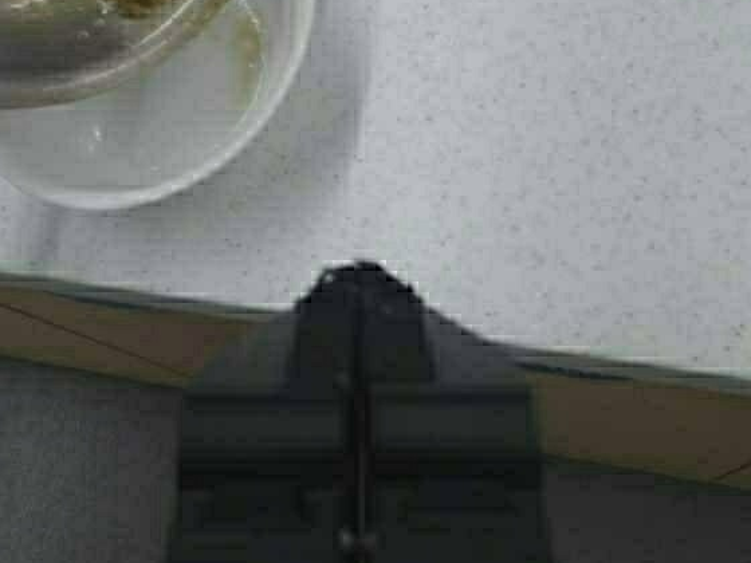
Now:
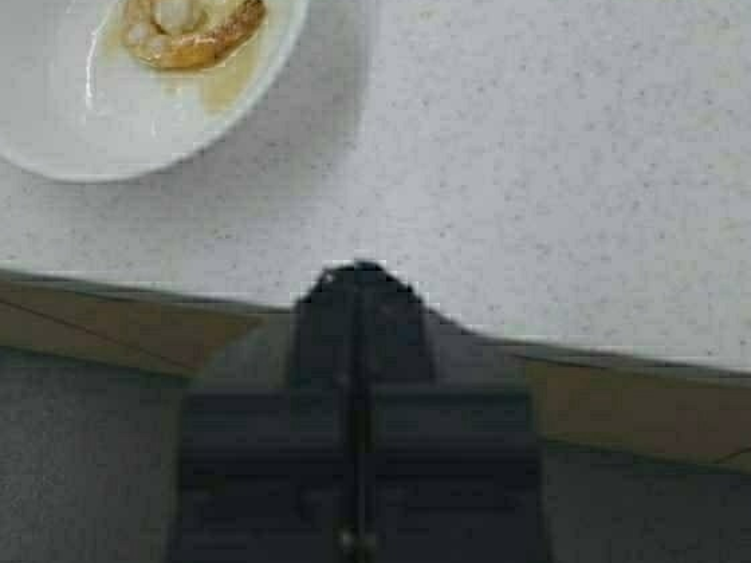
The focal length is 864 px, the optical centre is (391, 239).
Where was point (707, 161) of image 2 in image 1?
[696, 176]
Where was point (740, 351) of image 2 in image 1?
[727, 358]
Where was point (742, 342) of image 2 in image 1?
[727, 349]
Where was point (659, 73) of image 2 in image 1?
[651, 91]
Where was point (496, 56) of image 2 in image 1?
[496, 75]
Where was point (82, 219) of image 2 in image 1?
[99, 227]
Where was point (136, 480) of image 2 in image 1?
[142, 491]
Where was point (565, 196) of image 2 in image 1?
[560, 208]
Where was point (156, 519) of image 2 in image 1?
[162, 530]
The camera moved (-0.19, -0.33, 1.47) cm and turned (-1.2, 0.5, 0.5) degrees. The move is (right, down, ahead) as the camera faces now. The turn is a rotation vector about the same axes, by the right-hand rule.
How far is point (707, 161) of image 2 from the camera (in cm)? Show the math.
Same point in image 1: (696, 176)
Lens distortion: small
Without the rotation = (696, 176) rotated by (1.2, -0.5, -0.5) degrees = (687, 155)
Disparity in x = 687 − 707 = -20 px
Pixels from centre = 687 − 391 = 296 px
Depth = (focal length × move right − pixels from centre × move ahead) ÷ disparity = (864 × (-0.19) − 296 × 1.47) ÷ (-20) = (-164.16 − 435.12) ÷ (-20) = -599.28 ÷ (-20) = 30.0 cm
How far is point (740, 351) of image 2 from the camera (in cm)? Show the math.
Same point in image 1: (727, 358)
Lens distortion: small
Without the rotation = (727, 358) rotated by (1.2, -0.5, -0.5) degrees = (718, 336)
Disparity in x = 718 − 740 = -22 px
Pixels from centre = 718 − 391 = 327 px
Depth = (focal length × move right − pixels from centre × move ahead) ÷ disparity = (864 × (-0.19) − 327 × 1.47) ÷ (-22) = (-164.16 − 480.69) ÷ (-22) = -644.85 ÷ (-22) = 29.3 cm
